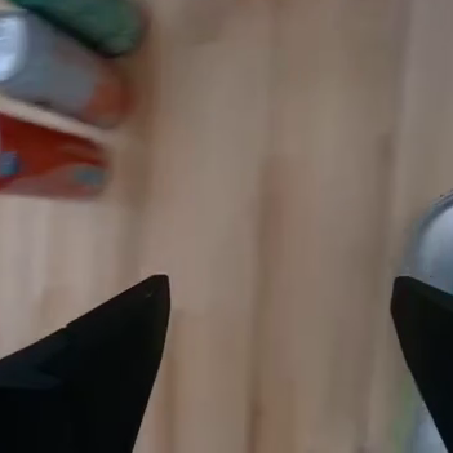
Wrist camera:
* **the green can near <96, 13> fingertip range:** 32.9 centimetres
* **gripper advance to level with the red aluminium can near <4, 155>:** 20.2 centimetres
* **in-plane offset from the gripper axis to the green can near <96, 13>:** 13.5 centimetres to the left, 10.2 centimetres up
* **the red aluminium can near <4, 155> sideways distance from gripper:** 18.6 centimetres to the left
